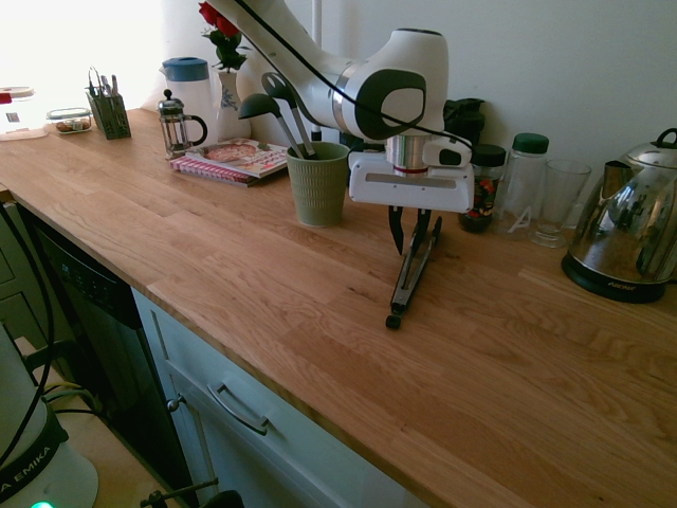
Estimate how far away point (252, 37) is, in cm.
49.3
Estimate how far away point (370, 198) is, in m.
0.68
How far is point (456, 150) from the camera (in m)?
0.59
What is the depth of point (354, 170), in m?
0.67
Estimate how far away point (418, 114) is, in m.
0.54
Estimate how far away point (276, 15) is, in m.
0.49
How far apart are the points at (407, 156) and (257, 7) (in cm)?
28.2
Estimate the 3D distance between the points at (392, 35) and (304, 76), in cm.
12.7
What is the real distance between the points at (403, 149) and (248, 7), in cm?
28.1
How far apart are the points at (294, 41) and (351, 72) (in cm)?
8.7
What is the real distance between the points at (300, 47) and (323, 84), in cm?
5.4
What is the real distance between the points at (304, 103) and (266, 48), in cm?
9.4
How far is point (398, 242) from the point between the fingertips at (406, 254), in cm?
3.2
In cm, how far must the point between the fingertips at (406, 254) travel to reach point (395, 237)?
4.3
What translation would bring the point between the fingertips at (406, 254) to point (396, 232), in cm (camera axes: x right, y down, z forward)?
-2.2, -3.8, -2.7
